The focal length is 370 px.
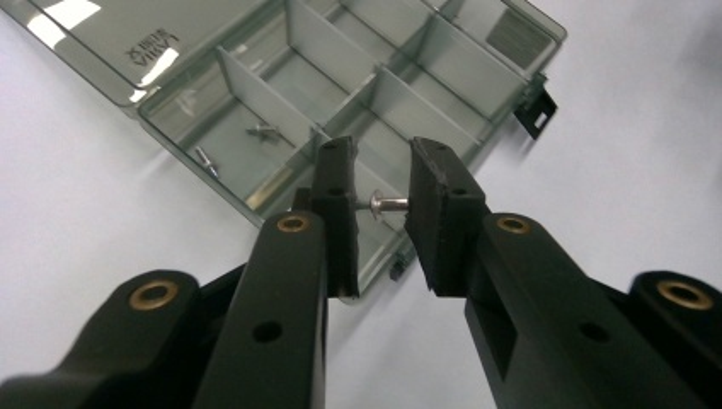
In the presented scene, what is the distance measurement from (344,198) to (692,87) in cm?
31.9

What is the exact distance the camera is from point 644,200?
237 mm

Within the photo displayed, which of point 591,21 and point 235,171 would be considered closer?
point 235,171

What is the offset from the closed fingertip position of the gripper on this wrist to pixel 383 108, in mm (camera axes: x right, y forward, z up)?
(8, 105, 51)

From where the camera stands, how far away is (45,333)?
0.17m

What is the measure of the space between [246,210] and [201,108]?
0.288 feet

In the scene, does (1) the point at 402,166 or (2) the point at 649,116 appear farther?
(2) the point at 649,116

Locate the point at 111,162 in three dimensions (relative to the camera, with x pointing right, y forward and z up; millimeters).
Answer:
(-132, 194, 22)

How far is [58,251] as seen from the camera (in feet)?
0.59

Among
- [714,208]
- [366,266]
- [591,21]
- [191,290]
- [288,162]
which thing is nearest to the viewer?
[191,290]

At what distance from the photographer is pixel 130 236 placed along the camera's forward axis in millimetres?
185

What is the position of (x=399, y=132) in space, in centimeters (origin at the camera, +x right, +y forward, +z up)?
(2.3, 22.1, 4.3)

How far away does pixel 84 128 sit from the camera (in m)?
0.20

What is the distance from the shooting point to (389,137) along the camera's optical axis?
0.22 metres

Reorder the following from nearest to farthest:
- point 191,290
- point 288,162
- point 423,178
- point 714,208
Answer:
point 191,290 < point 423,178 < point 288,162 < point 714,208

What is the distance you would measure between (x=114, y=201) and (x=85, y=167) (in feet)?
0.08

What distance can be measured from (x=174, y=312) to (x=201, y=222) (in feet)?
0.47

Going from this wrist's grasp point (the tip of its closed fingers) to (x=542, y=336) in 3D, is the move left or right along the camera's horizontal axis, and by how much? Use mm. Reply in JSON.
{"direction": "right", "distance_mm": 22}

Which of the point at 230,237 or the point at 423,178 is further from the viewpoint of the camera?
the point at 230,237

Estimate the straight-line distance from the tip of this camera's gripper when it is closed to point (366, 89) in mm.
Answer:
105

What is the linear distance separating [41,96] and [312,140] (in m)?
0.15

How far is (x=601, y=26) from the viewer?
27.3 centimetres

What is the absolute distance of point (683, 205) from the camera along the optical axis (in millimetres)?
241

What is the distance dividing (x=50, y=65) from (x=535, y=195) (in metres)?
0.29

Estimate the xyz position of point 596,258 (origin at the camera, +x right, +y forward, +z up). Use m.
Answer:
(0.142, 0.221, -0.032)

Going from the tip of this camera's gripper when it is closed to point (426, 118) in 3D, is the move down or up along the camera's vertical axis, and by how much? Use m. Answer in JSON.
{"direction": "up", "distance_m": 0.041}

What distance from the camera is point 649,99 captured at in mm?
261
